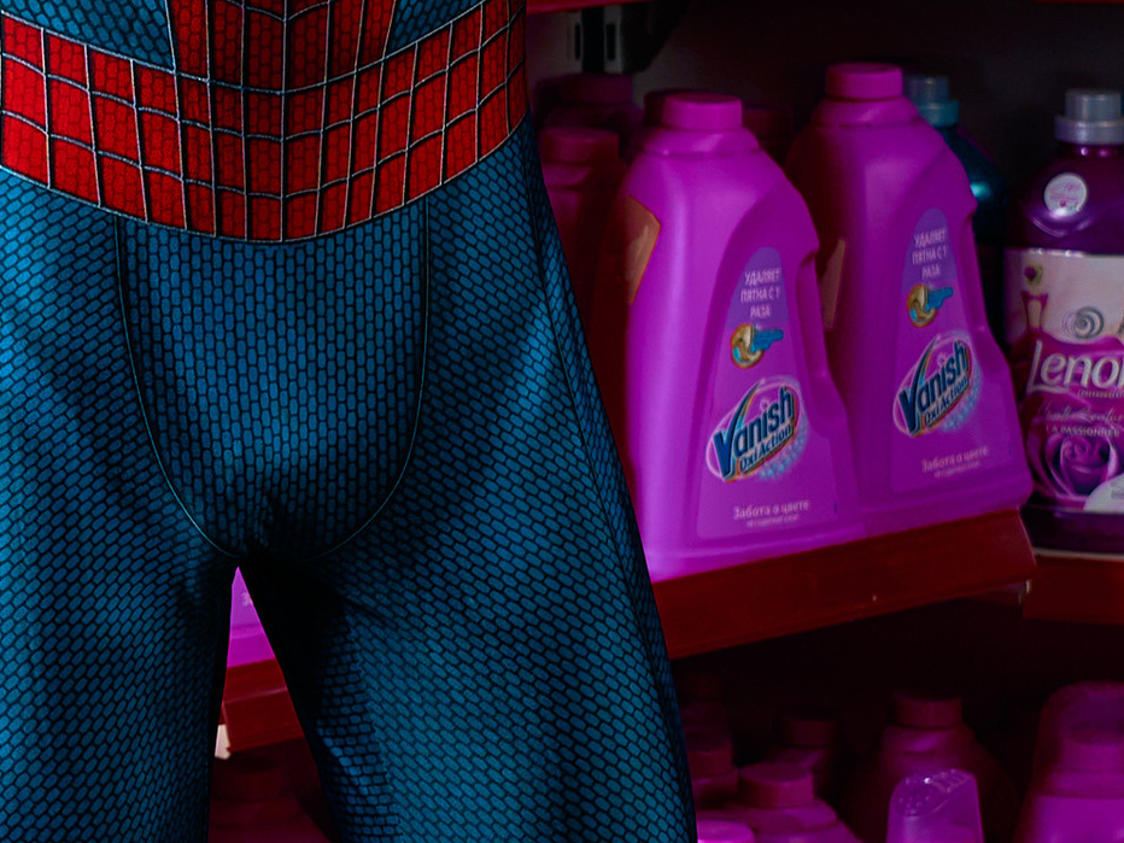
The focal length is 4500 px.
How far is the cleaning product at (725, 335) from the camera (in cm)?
270.0
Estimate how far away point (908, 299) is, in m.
2.77
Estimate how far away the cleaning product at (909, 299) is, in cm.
282.0
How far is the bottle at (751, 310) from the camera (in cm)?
270.0
